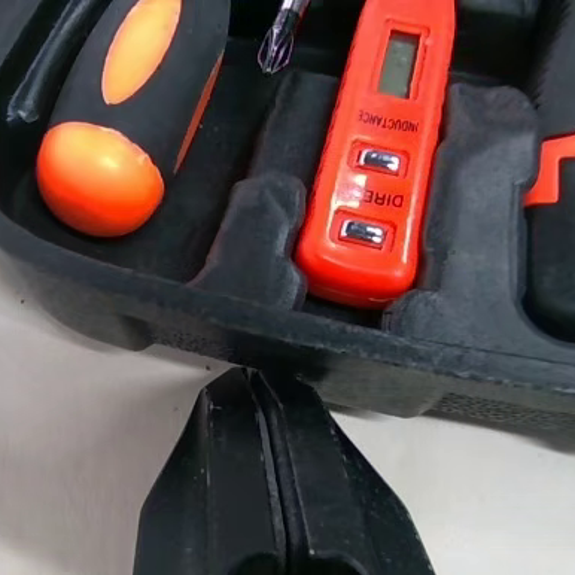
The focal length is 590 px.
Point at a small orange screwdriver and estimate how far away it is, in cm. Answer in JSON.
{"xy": [379, 142], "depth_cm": 9.7}
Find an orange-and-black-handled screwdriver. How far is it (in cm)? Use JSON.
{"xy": [124, 112], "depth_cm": 9.7}
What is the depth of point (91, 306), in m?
0.084
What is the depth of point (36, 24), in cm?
10.0
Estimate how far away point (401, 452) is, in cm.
10.1
